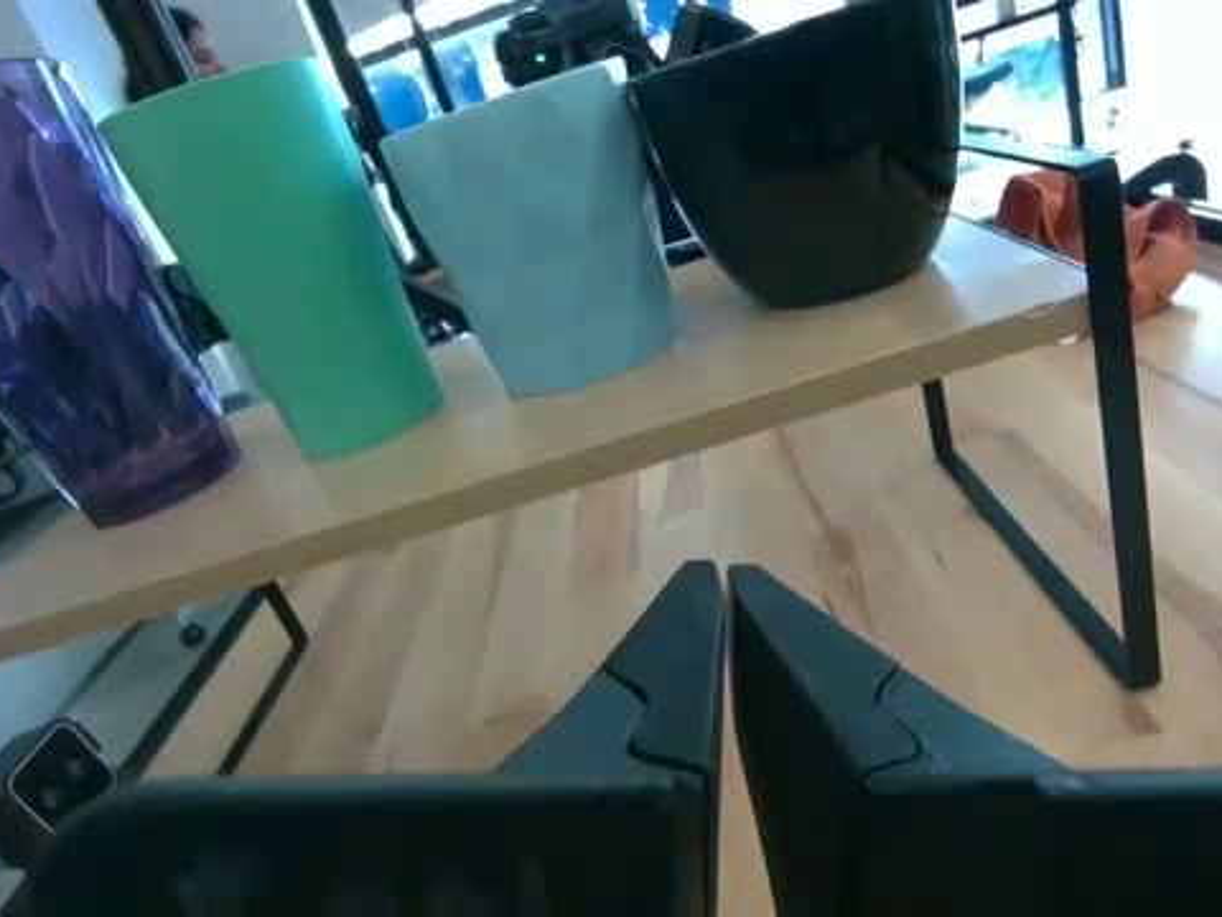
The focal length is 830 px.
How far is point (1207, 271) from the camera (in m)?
0.55
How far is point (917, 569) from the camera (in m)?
0.37
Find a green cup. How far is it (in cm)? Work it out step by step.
Position in the image: (235, 151)
Endpoints: (202, 82), (381, 440)
Span in pixels = √((381 - 202)² + (440 - 82)²) = 400 px
Real span ≈ 12.7 cm
Distance from the camera = focal length · real span / span in pixels = 830 · 12.7 / 400 = 26.4 cm
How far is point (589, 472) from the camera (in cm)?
24.6
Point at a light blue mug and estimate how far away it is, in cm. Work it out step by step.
Position in the image: (518, 169)
Endpoints: (498, 99), (598, 380)
Span in pixels = √((598 - 498)² + (380 - 99)²) = 298 px
Real span ≈ 9.5 cm
Distance from the camera = focal length · real span / span in pixels = 830 · 9.5 / 298 = 26.5 cm
